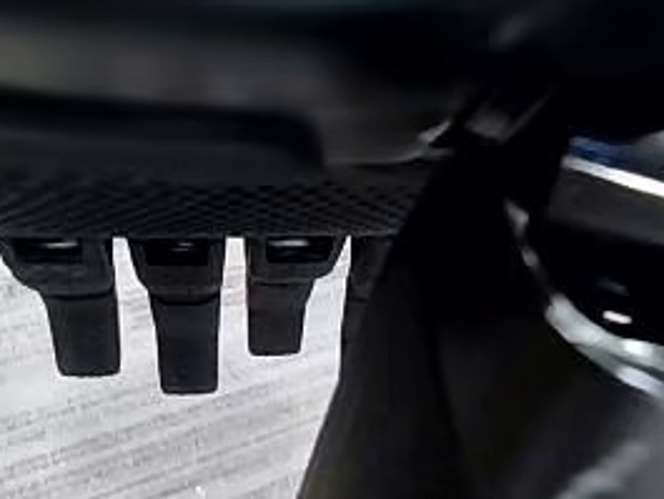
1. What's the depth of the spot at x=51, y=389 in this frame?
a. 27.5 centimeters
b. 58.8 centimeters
b. 58.8 centimeters
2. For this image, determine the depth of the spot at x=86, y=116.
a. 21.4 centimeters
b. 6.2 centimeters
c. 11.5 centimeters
b. 6.2 centimeters
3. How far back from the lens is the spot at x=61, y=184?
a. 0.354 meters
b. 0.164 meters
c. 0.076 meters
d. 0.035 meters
c. 0.076 meters
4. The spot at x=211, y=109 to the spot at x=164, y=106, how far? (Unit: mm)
4 millimeters
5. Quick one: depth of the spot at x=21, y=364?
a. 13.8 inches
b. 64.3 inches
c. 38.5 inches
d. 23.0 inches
d. 23.0 inches
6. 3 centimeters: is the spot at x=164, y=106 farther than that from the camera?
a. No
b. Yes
b. Yes
